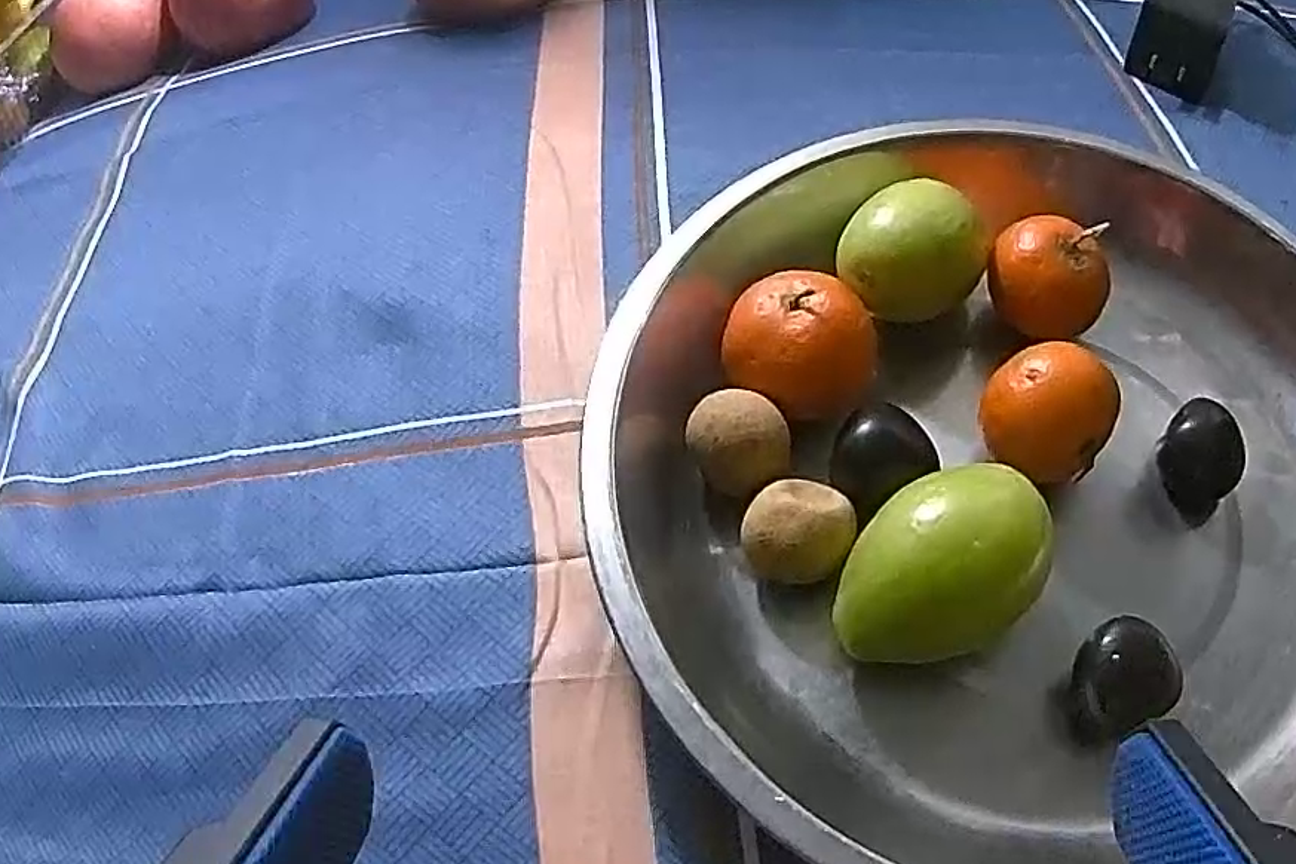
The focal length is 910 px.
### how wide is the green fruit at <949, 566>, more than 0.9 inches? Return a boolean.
True

